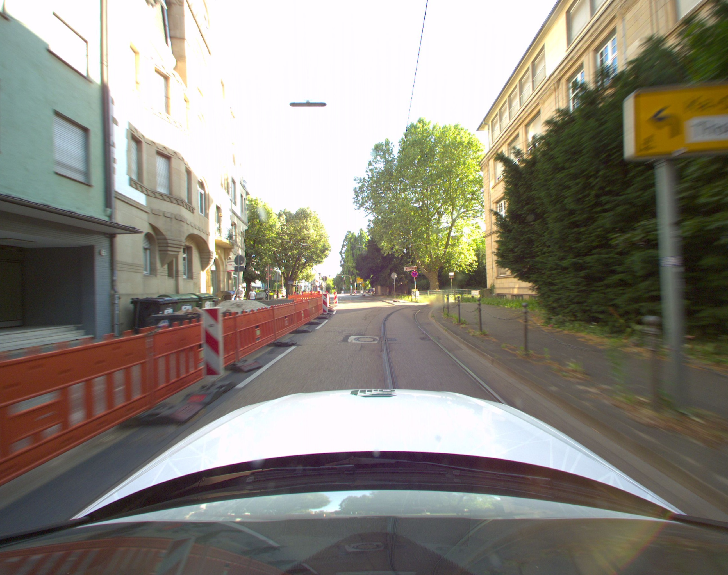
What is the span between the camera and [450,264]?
42.0m

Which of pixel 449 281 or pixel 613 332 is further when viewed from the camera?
pixel 449 281

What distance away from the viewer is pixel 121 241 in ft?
33.0

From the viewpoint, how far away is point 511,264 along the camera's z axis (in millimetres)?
9543

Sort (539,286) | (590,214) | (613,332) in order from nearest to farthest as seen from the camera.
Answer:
(590,214) → (613,332) → (539,286)

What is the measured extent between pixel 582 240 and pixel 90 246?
1445 cm

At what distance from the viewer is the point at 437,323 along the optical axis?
36.7 feet

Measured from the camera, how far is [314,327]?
11.1 meters

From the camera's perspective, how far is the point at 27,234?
23.7 ft

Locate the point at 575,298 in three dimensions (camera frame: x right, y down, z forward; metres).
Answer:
(5.26, 0.31, 6.96)

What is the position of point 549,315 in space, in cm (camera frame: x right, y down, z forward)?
(567, 92, 857)

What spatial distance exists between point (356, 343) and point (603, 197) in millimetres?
6383

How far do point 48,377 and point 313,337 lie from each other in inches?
257

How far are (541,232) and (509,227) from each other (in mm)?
1418

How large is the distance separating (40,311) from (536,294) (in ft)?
54.2

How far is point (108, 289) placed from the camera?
9.41 meters

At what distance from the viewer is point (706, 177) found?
410 cm

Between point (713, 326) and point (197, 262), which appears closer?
point (713, 326)

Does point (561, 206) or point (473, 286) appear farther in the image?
point (473, 286)

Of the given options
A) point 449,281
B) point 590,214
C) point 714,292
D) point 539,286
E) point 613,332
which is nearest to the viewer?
point 714,292

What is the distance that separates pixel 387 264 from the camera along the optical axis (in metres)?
46.6

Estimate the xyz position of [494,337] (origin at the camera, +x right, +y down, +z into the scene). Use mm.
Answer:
(3430, 1385, 7452)

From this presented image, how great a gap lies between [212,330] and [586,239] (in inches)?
312
